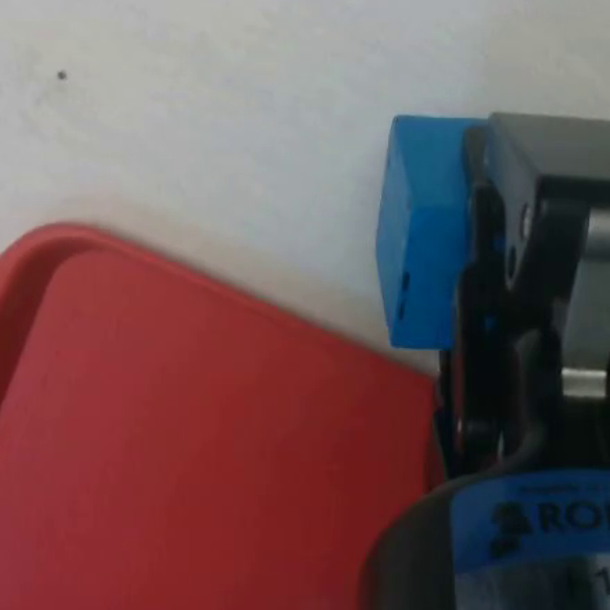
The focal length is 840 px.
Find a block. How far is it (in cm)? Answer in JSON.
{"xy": [420, 250], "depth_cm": 23.7}
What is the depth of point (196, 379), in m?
0.338
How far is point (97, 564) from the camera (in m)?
0.377
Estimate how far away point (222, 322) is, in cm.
32.8
